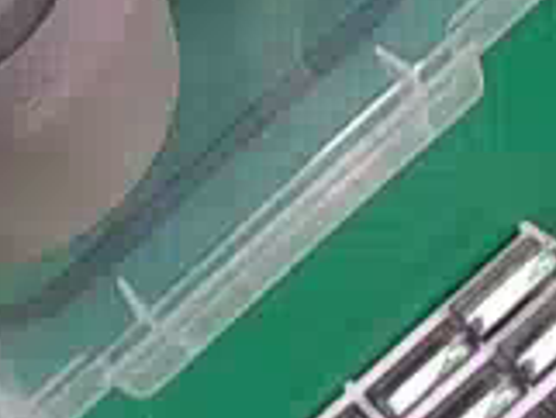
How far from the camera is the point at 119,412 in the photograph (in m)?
0.409

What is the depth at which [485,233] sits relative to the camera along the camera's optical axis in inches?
19.64

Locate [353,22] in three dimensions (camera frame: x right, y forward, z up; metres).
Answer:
(0.022, 0.219, 0.054)

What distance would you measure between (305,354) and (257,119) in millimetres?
279

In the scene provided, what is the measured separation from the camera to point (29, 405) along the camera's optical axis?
188 millimetres

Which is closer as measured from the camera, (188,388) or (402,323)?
(188,388)

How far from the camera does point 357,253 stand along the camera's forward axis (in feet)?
1.467

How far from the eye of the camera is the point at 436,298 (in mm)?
508

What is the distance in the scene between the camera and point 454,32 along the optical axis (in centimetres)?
19.7

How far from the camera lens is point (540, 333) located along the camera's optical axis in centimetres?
45.6

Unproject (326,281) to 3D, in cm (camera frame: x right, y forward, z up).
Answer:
(2.8, 44.4, -4.3)

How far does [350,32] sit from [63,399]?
0.421ft

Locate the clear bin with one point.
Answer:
(302,233)

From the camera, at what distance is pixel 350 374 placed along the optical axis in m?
0.502

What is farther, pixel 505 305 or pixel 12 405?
pixel 505 305

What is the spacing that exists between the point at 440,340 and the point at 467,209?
0.285 feet

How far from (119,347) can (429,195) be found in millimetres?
299

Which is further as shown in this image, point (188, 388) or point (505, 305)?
point (505, 305)
